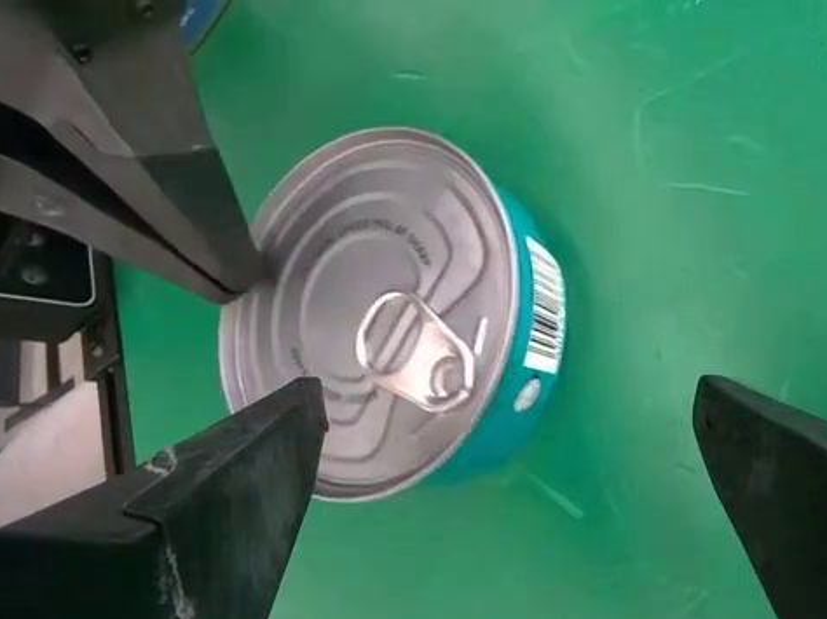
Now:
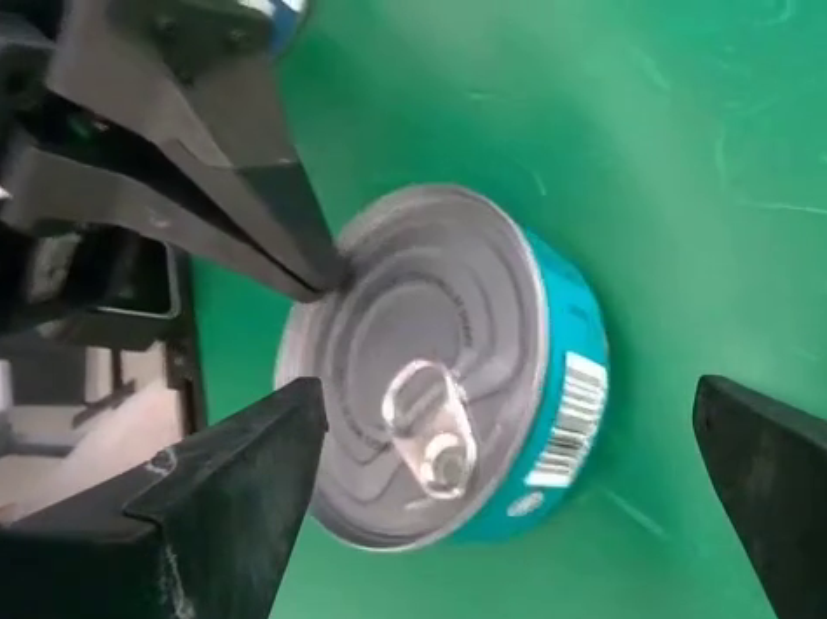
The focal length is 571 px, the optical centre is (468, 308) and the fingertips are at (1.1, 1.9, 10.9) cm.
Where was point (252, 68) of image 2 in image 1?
[162, 40]
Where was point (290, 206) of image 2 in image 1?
[201, 202]
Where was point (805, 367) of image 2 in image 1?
[722, 345]
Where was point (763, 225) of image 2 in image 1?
[680, 204]
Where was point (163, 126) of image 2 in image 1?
[53, 108]
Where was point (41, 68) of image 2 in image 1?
out of view
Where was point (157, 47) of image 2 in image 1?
[44, 14]
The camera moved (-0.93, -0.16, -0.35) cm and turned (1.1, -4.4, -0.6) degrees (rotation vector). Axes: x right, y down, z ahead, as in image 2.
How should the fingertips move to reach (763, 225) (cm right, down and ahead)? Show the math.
Match in image 1: (680, 204)
Lens distortion: small, but the point shifts too little to triangulate reliably
Depth ≈ 13.1 cm
Right of the camera = (x − centre x) × depth / focal length = (763 − 468) × 13.1 / 571 = 6.8 cm
Down from the camera = (y − centre y) × depth / focal length = (225 − 308) × 13.1 / 571 = -1.9 cm
Offset = (right, down, depth) − fingertips = (6.8, -1.9, 13.1) − (1.1, 1.9, 10.9) = (5.7, -3.8, 2.2) cm
Is that point where the fingertips would close? no
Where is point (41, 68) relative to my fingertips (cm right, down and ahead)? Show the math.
Match in image 1: out of view, so can't triangulate
Depth ≈ 13.7 cm
Right of the camera ≈ -10.4 cm
Down from the camera ≈ -5.8 cm
Offset = (right, down, depth) − fingertips = (-10.4, -5.8, 13.7) − (1.1, 1.9, 10.9) = (-11.5, -7.7, 2.8) cm
Is that point where the fingertips would close? no
